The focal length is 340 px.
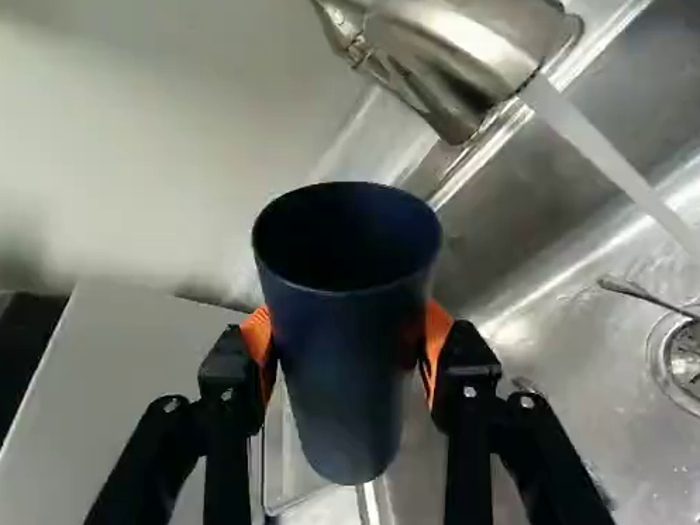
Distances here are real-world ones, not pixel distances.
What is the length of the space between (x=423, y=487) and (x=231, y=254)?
1.485 feet

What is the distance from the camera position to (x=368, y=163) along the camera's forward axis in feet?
1.577

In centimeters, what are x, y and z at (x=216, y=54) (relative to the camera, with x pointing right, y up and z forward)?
(-15.5, 24.1, 37.5)

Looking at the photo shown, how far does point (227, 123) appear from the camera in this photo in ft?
1.426

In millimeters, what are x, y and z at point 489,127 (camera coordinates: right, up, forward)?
(146, 142, 350)

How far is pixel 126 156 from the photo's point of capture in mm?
445

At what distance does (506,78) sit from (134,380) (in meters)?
0.531

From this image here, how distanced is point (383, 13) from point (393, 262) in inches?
4.85

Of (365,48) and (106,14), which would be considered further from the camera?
(106,14)

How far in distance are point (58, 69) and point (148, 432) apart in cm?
45.2

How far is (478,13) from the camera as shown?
12.7 cm

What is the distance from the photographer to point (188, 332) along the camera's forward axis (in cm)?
53.7

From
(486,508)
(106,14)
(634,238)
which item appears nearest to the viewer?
(486,508)

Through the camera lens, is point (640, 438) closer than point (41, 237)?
Yes

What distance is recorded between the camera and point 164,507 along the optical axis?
0.107 m

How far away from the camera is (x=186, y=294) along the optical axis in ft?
2.171

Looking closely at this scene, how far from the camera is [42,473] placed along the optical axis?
1.138 ft

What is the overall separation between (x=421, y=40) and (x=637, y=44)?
0.902 ft

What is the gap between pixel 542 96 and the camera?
14.2 cm

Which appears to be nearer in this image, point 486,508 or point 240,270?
point 486,508

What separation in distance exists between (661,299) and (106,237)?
2.492 ft

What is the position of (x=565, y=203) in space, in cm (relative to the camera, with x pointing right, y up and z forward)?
(25.4, 7.0, 39.8)

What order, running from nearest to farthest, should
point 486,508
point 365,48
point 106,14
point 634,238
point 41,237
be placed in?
point 486,508
point 365,48
point 106,14
point 634,238
point 41,237
